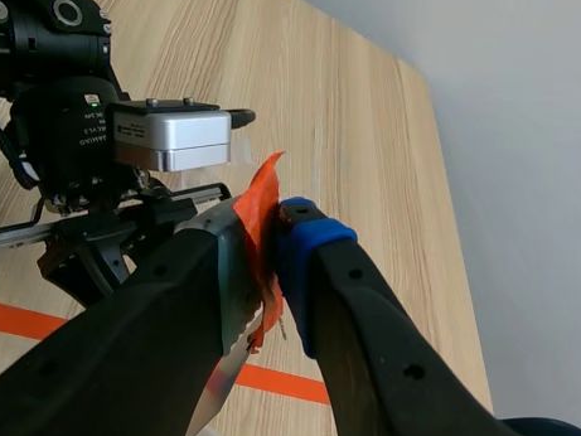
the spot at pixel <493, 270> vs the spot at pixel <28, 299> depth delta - 669 mm.
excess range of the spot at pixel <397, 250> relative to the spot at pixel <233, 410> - 216 mm.
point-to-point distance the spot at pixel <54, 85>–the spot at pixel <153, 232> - 90 mm.
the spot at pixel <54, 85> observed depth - 254 mm.
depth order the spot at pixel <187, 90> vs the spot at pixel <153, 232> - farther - The spot at pixel <187, 90>.
